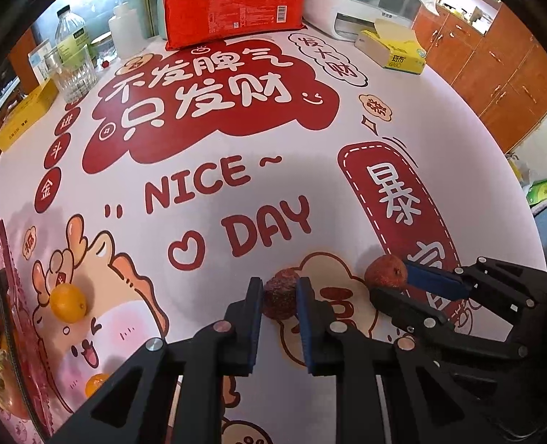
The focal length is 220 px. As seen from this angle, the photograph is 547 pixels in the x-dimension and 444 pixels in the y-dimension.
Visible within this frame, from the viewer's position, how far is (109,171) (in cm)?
17.4

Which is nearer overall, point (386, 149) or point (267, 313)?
point (267, 313)

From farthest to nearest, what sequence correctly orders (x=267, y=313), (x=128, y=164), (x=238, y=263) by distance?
(x=128, y=164) > (x=238, y=263) > (x=267, y=313)

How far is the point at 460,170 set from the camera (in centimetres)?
23.0

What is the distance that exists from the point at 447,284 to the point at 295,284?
0.104 meters

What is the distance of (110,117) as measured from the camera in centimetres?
20.4

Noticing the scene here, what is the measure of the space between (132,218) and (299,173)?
14.8cm

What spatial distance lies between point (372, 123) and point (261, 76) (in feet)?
0.507

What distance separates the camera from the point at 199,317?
0.449 ft

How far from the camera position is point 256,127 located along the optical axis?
8.16 inches

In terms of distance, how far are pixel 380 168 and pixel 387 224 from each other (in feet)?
0.206

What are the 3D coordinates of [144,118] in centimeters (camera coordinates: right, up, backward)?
(-14.7, 12.0, -20.4)

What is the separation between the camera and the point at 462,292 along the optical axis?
0.329 feet

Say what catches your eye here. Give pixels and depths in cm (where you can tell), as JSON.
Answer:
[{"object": "darker red fruit", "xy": [280, 296], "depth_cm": 12.6}, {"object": "glass", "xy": [73, 74]}, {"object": "orange", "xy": [68, 303]}, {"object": "white appliance", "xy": [374, 9]}, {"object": "yellow box", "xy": [24, 117]}, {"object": "red package", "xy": [233, 12]}]

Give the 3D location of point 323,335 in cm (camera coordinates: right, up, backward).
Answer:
(1.9, -4.2, -7.4)

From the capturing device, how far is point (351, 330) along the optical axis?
0.242 feet

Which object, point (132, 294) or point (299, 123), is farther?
point (299, 123)

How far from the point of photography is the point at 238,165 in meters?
0.187
